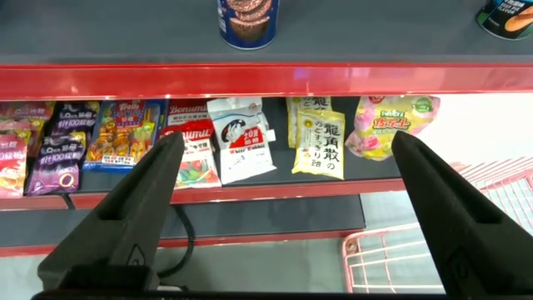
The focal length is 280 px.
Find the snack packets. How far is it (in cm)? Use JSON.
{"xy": [241, 150], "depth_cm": 69.2}
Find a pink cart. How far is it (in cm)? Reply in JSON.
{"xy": [386, 257], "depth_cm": 104.6}
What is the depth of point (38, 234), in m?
0.98
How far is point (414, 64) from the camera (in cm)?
33.5
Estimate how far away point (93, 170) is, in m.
0.67
